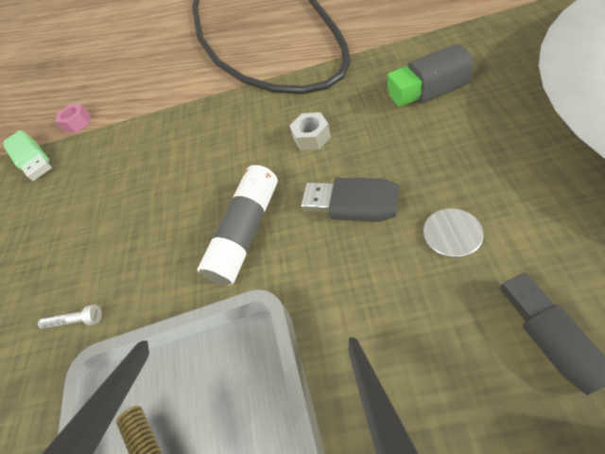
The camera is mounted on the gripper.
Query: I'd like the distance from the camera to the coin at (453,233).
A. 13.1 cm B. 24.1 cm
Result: A. 13.1 cm
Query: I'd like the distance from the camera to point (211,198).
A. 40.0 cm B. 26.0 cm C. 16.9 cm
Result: C. 16.9 cm
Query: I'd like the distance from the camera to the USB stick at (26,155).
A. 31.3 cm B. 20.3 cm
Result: B. 20.3 cm
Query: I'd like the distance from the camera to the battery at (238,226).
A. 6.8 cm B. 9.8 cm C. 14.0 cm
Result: C. 14.0 cm
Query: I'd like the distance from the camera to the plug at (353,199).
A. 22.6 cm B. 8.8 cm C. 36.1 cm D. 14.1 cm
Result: D. 14.1 cm
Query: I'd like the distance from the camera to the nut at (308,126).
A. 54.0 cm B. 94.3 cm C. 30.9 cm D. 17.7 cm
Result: D. 17.7 cm
